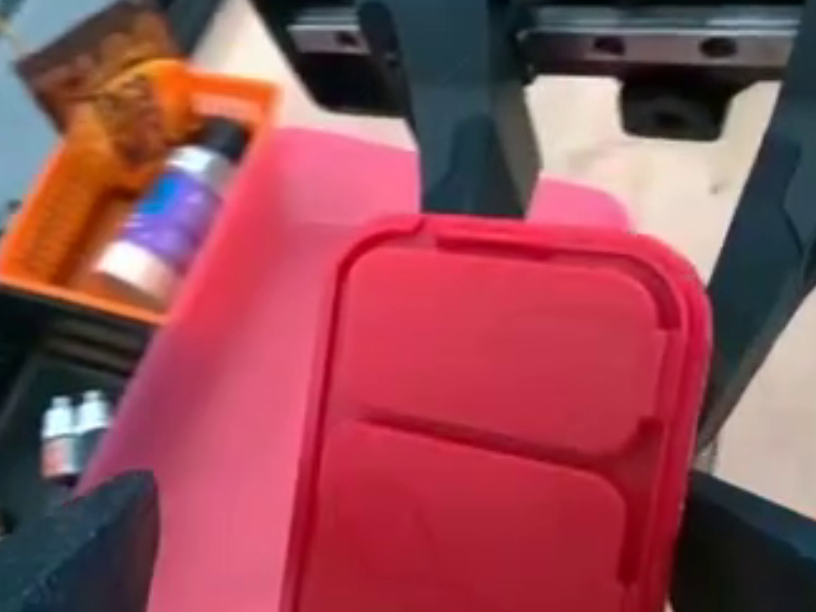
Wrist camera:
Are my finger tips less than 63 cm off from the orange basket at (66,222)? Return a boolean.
true

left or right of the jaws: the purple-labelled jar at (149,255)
left

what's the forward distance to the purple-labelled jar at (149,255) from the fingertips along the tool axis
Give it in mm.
312 mm

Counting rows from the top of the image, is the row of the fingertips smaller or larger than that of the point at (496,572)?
smaller

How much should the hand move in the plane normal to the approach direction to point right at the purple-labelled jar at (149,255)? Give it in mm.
99 mm to the left and 40 mm down

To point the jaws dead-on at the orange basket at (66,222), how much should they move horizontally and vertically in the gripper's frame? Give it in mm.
155 mm to the left and 32 mm down

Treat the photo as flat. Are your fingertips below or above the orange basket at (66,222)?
below

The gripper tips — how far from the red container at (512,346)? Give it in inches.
1.1 in

